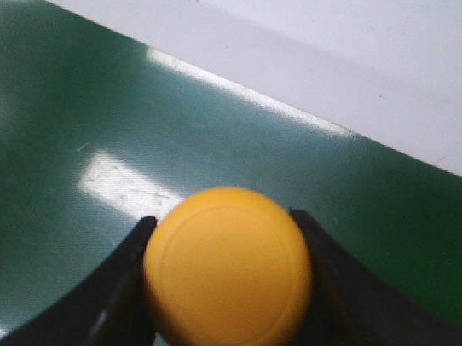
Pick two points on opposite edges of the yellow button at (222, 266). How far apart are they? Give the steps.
Actual size ≈ 3.6 cm
Edge pixels: (144, 266), (310, 266)
Size in pixels = 310 - 144 = 166 px
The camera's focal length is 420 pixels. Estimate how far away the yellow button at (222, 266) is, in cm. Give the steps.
Depth = focal length * actual size / size in pixels = 420 * 3.6 / 166 = 9.1 cm
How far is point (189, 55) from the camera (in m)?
0.30
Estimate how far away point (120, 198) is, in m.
0.19
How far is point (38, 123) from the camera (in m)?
0.21
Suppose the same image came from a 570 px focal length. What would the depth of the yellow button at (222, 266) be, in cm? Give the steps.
Depth = focal length * actual size / size in pixels = 570 * 3.6 / 166 = 12.4 cm
